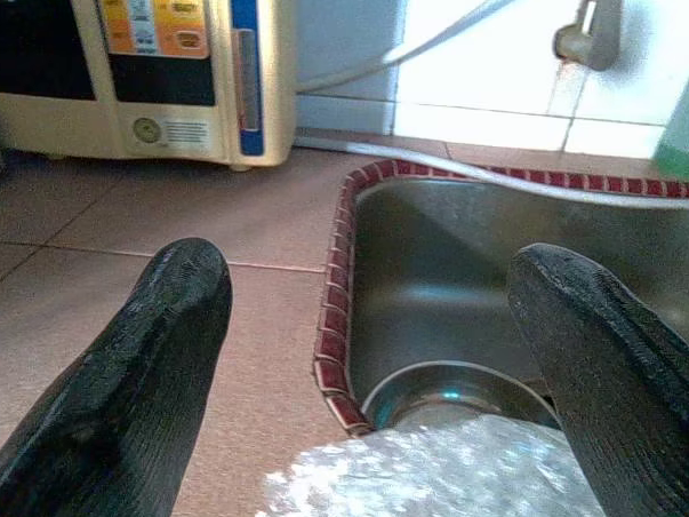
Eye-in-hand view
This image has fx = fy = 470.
(1) What is the depth value of the surface at x=222, y=42 in inches? A rough figure will do. Use a full sentence.
Solution: The distance between the lens and the surface at x=222, y=42 is 12 in.
(2) What is the true 3D distance from the surface at x=502, y=192 to the surface at x=291, y=96 in inches? A rough figure will do. Use a full sentence.
Solution: From the surface at x=502, y=192 to the surface at x=291, y=96 it is 9 in.
(3) what is distance of the surface at x=590, y=64 to the camera
Measure in inches. A rough figure will do. Use a full sentence.
Solution: From where the picture was taken, the surface at x=590, y=64 is about 16 in away.
(4) Tell me the distance between the camera and the surface at x=87, y=249. Measure in inches. A rough figure will do. Use a full sentence.
Solution: In camera coordinates, the surface at x=87, y=249 has a depth of 12 in.
